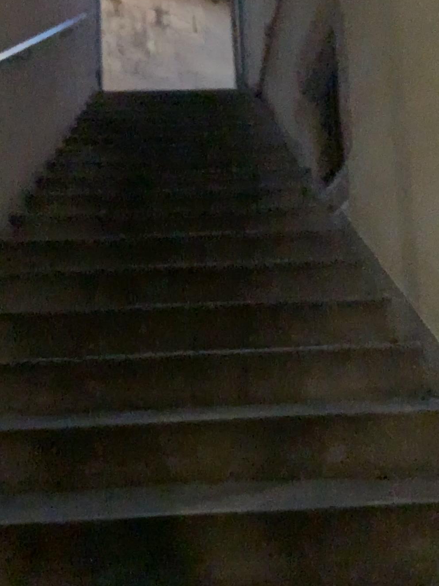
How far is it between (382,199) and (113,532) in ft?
5.29

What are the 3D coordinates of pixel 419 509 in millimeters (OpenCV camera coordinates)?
(449, 486, 1632)

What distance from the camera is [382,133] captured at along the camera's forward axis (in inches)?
102

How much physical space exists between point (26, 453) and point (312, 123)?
9.55ft

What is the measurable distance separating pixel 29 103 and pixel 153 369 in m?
2.30

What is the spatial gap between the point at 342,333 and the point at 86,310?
3.14 ft

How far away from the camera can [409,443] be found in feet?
6.44

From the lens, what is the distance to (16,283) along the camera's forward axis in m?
2.91

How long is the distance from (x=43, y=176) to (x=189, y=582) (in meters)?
3.20

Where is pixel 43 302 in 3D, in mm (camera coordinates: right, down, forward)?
(-677, 39, 2748)

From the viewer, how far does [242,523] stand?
1634 mm

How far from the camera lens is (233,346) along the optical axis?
98.1 inches

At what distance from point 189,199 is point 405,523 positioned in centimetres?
257

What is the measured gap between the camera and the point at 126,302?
9.06 feet

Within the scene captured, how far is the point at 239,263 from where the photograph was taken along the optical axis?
3.14 metres

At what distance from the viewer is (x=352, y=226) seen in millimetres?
3131

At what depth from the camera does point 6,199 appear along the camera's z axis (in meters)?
3.50

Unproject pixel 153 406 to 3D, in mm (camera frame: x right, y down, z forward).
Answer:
(-200, 340, 2167)
